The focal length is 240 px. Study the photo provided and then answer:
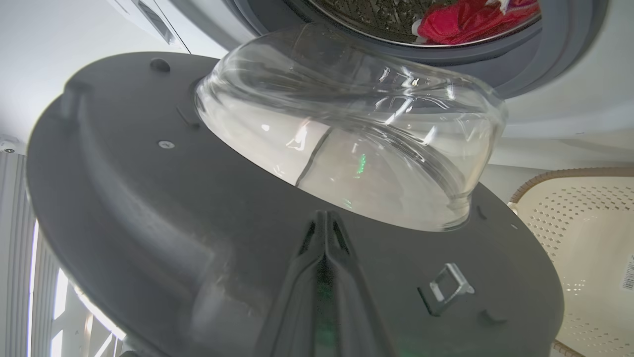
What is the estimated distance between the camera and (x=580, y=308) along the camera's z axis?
0.352m

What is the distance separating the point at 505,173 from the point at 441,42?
41.6 centimetres

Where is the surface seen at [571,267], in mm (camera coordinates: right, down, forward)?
(413, 142, 369)

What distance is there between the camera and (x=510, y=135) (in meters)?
0.348

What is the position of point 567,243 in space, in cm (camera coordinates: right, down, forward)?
(39.6, 10.0, 36.2)

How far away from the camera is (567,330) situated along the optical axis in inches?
12.44

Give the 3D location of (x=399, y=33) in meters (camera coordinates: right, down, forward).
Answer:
(0.124, -0.216, 0.351)

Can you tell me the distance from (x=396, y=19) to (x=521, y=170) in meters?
0.460

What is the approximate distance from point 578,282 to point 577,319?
6.4cm

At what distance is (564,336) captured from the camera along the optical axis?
30.1cm

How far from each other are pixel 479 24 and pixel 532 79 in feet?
0.360

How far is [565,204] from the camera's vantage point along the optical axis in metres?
0.347

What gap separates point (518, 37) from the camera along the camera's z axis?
0.878ft

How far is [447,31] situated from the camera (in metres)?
0.327

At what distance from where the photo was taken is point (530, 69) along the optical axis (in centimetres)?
24.4

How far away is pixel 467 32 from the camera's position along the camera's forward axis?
31.2 cm
